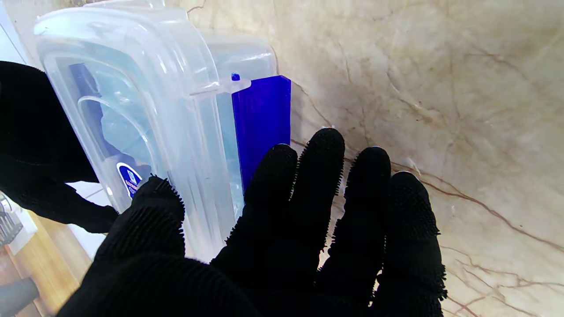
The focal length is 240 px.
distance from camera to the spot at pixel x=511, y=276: 4.0 in
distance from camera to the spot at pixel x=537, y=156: 3.2 in
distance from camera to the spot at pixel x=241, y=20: 5.5 in
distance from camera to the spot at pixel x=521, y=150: 3.3 in
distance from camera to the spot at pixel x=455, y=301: 4.9 in
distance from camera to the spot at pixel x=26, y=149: 6.4 in
